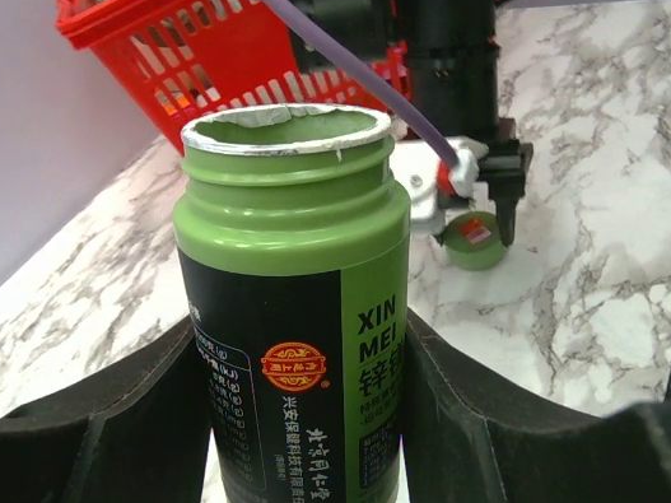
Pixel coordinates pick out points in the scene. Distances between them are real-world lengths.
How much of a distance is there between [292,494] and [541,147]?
459 millimetres

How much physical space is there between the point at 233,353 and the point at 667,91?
0.55m

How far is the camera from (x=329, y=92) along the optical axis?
551mm

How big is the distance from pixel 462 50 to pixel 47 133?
0.59 meters

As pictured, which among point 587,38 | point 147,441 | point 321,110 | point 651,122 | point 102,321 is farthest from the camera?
point 587,38

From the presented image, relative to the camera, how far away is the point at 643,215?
39.7 cm

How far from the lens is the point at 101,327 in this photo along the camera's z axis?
1.690ft

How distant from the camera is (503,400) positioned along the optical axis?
0.08m

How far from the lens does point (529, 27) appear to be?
64.4 cm

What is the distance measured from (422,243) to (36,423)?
0.41m

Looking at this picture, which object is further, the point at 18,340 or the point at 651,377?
the point at 18,340

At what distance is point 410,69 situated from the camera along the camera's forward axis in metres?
0.32

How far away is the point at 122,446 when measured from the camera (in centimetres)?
7.6

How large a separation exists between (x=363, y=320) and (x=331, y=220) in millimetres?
22

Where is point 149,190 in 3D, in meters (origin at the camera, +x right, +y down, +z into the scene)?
(-0.253, -0.083, 0.675)

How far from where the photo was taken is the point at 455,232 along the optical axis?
42.0 cm

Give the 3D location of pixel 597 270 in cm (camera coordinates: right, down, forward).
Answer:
(19.9, 1.5, 37.8)

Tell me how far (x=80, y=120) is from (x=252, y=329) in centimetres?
71.6

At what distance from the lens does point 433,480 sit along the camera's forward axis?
8.8 centimetres

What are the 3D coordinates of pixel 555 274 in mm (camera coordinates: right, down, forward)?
(171, 18, 388)

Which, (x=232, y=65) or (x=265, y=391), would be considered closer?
(x=265, y=391)

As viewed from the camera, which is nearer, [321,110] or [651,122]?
[321,110]

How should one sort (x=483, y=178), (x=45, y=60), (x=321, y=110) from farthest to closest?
(x=45, y=60), (x=483, y=178), (x=321, y=110)
